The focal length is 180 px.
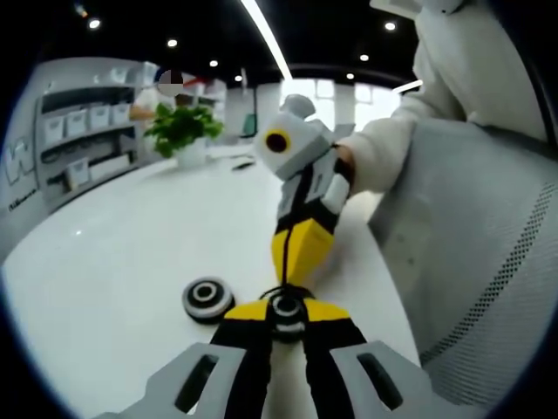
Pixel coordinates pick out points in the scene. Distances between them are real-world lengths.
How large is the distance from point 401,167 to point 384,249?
0.123 metres

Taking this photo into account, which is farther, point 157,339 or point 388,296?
point 388,296

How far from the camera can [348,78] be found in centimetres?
389.5

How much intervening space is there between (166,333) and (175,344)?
0.046 ft

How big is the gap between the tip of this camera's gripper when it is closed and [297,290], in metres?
0.018

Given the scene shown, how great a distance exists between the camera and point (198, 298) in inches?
4.65

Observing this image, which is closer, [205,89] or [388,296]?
[388,296]

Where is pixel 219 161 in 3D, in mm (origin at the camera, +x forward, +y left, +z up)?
(810, 297, 243)

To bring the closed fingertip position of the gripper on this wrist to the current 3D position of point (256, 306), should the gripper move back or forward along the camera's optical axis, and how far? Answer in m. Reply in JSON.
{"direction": "back", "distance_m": 0.018}

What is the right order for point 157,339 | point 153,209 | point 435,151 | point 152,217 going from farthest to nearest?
point 153,209 > point 152,217 > point 435,151 > point 157,339

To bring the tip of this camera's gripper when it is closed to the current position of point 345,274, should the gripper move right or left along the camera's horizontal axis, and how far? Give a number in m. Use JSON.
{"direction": "right", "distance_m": 0.060}

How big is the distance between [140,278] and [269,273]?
148 mm

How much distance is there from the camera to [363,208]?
0.321 meters

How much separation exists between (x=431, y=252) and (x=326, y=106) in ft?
17.129

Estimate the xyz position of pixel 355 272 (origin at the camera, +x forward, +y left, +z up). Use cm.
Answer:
(17.4, -7.5, -6.1)

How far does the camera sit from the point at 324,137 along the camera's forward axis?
172mm

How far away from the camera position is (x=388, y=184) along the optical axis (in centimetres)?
23.4

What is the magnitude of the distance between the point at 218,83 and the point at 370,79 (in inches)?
158.70

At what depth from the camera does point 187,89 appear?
2.572 meters

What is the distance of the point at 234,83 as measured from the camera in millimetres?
4089

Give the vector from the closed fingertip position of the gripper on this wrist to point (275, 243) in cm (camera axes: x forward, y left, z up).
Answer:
(4.2, 0.9, 3.4)

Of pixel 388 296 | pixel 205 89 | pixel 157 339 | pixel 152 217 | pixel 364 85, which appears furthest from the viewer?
pixel 364 85

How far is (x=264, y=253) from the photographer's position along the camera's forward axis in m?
0.206

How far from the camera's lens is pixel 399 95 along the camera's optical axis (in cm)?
376.3

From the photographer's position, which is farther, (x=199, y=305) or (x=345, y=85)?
(x=345, y=85)

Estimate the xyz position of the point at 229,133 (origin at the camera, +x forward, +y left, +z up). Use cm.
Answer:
(461.9, 145.8, 221.7)

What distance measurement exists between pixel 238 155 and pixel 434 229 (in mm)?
953
